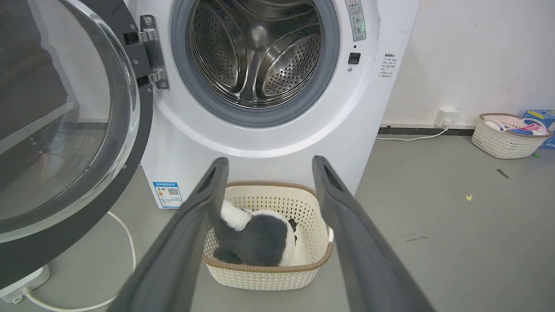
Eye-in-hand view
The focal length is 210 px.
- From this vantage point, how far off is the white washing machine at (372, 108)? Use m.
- 0.478 meters
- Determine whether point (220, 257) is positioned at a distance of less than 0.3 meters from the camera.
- Nope
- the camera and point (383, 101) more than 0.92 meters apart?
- Nope
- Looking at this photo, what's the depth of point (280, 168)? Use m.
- 0.569 meters
